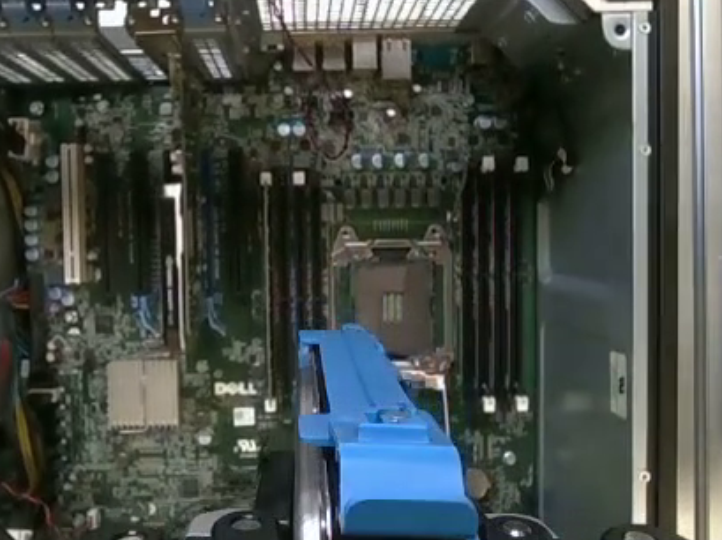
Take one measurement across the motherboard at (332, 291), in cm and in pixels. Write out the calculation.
Real span ≈ 31.7 cm
Opposite edges: (32, 315), (533, 275)
Span in the image = √((533 - 32)² + (315 - 275)²) = 503 px
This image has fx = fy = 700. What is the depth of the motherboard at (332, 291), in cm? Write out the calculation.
Depth = focal length × real span / span in the image = 700 × 31.7 / 503 = 44.1 cm
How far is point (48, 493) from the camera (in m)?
0.430
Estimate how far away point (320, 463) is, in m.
0.126
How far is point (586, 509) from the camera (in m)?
0.375
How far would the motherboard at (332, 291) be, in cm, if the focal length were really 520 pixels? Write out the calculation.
Depth = focal length × real span / span in the image = 520 × 31.7 / 503 = 32.8 cm
